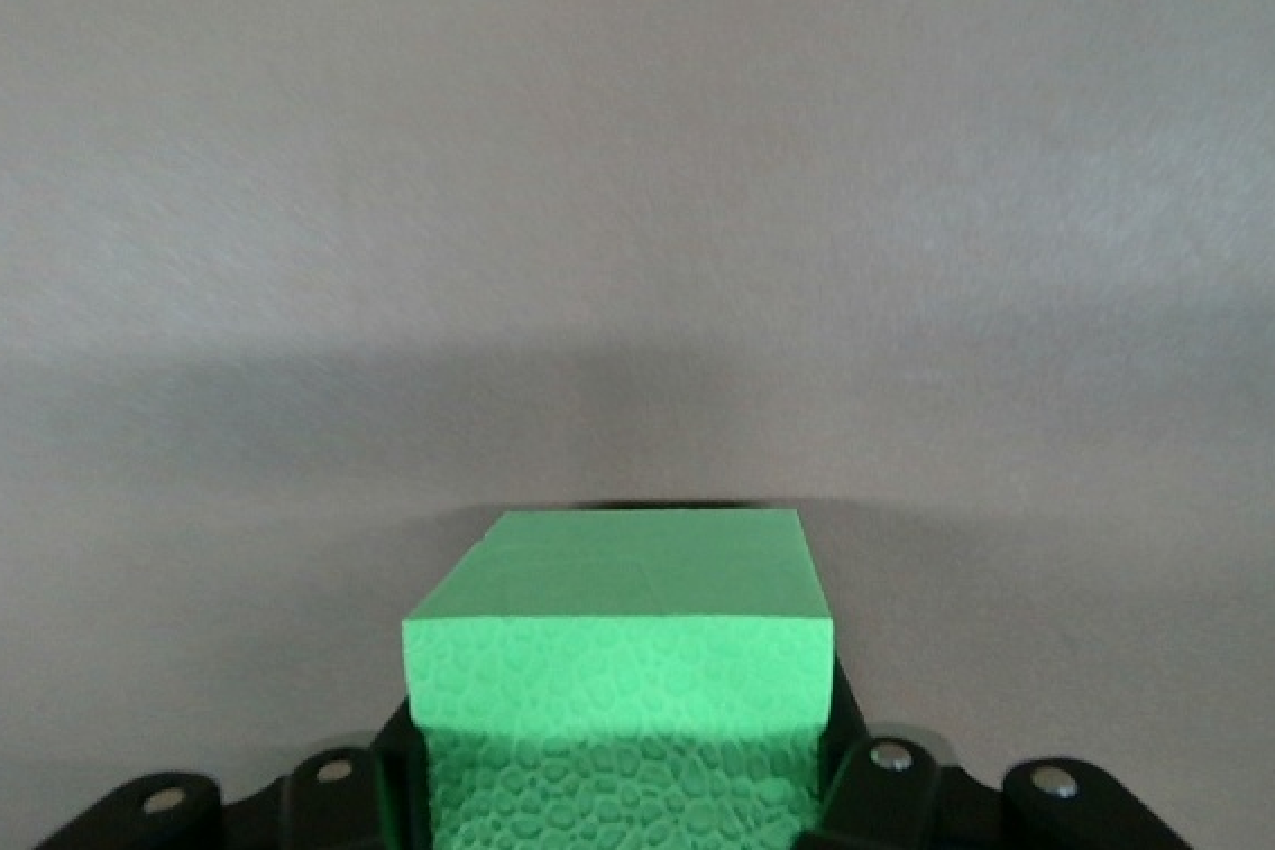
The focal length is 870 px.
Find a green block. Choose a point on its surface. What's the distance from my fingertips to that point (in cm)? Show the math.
Where the fingertips would meet: pixel (637, 676), depth ≈ 16.4 cm
Green block: pixel (622, 669), depth ≈ 12.0 cm
Forward = object depth - fingertip depth = 12.0 - 16.4 = -4.4 cm
Right of the fingertips ≈ 0.1 cm
Down from the fingertips ≈ -1.7 cm
Straight-line distance = √(forward² + right² + down²) = √((-4.4)² + 0.1² + (-1.7)²) = 4.7 cm
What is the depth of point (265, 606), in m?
0.203
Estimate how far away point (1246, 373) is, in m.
0.188
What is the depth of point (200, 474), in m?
0.202
